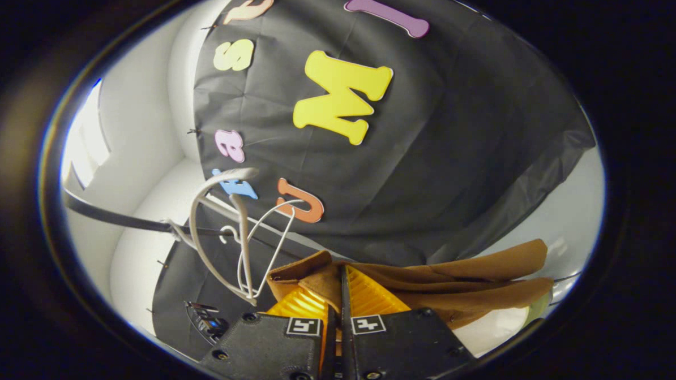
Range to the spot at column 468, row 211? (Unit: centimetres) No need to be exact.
I'd estimate 74cm.
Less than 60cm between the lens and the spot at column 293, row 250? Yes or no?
No.
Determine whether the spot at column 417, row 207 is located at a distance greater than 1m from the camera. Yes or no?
No.
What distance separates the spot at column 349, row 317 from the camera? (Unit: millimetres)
Around 68mm.
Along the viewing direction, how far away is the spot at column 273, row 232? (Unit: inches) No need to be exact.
Its depth is about 42in.
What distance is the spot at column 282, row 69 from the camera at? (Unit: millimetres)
It's roughly 499mm from the lens.
